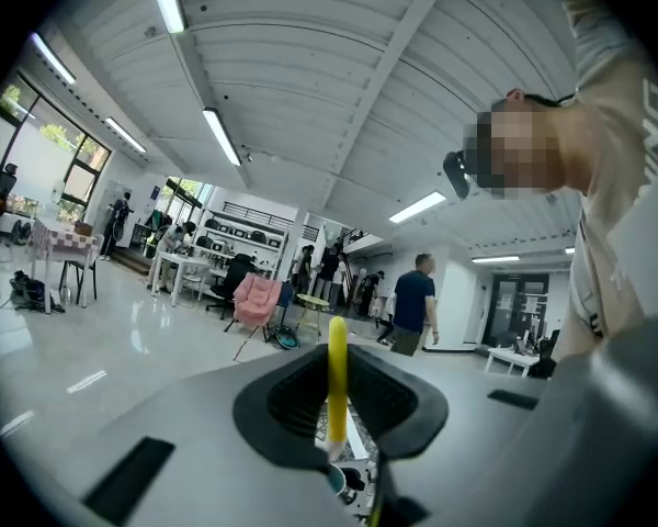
pink chair (x, y):
257,298
estimated 3D distance, point 205,270 to point 242,232 (m):
1.09
deeper object, point 292,232 vs the strip lights @ 223,135:
point 292,232
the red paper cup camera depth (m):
Not found
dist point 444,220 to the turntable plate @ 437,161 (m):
No turntable plate visible
